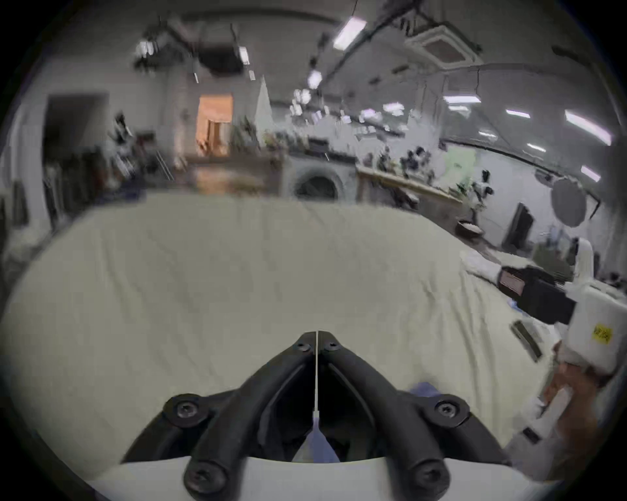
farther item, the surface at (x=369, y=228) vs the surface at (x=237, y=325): The surface at (x=369, y=228)
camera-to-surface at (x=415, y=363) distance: 0.252 m
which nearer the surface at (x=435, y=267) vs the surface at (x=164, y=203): The surface at (x=435, y=267)
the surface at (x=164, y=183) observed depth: 3.260 m
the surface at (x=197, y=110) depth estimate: 4.015 m
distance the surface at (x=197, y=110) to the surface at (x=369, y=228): 6.742 m
